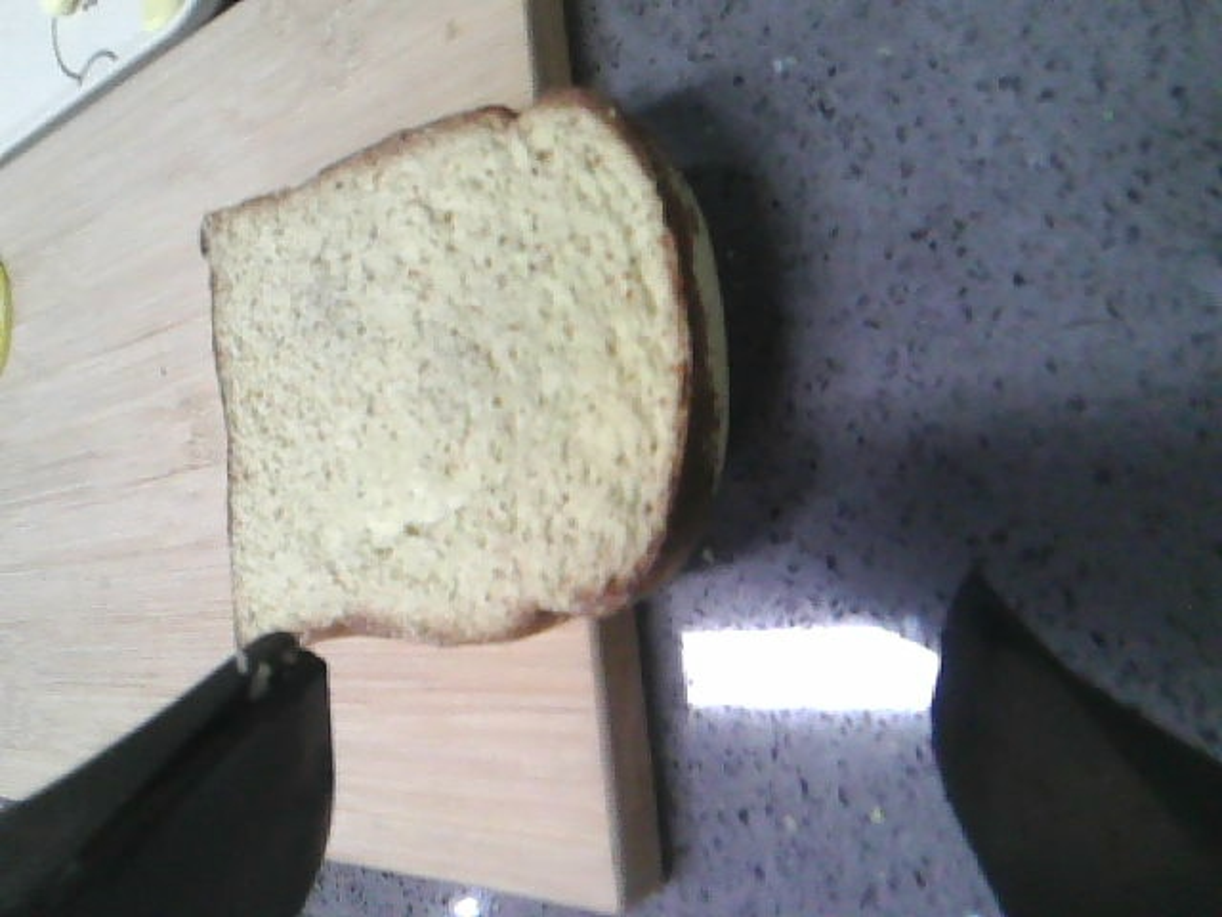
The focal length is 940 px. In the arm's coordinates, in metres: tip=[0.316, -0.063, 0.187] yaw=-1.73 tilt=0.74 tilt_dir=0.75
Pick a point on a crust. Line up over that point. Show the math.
Crust: pixel (697, 323)
Spot straight below the gripper: (877, 618)
Error right in the picture ≈ -0.019 m
Error up in the picture ≈ 0.056 m
Picture right, in the arm's axes = (cos(yaw), sin(yaw)) = (cos(-1.73), sin(-1.73)) = (-0.159, -0.987)
Picture up, in the arm's axes = (-sin(yaw), cos(yaw)) = (0.987, -0.159)
Move = error right × picture right + error up × picture up = -0.019 × (-0.159, -0.987) + 0.056 × (0.987, -0.159) = (0.058, 0.010) m
New position = tip + move = (0.316, -0.063) + (0.058, 0.010) = (0.374, -0.053) m
Distance to move = √(0.058² + 0.010²) = 0.059 m
Already lined up (within 0.02 m)? 0.059 ≥ 0.02, so no
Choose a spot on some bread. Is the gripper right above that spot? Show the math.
Bread: pixel (468, 335)
Spot straight below the gripper: (877, 618)
Error right in the picture ≈ -0.072 m
Error up in the picture ≈ 0.059 m
Picture right, in the arm's axes = (cos(yaw), sin(yaw)) = (cos(-1.73), sin(-1.73)) = (-0.159, -0.987)
Picture up, in the arm's axes = (-sin(yaw), cos(yaw)) = (0.987, -0.159)
Move = error right × picture right + error up × picture up = -0.072 × (-0.159, -0.987) + 0.059 × (0.987, -0.159) = (0.070, 0.062) m
New position = tip + move = (0.316, -0.063) + (0.070, 0.062) = (0.386, -0.001) m
Distance to move = √(0.070² + 0.062²) = 0.094 m
Lined up (within 0.02 m)? 0.094 ≥ 0.02, so no
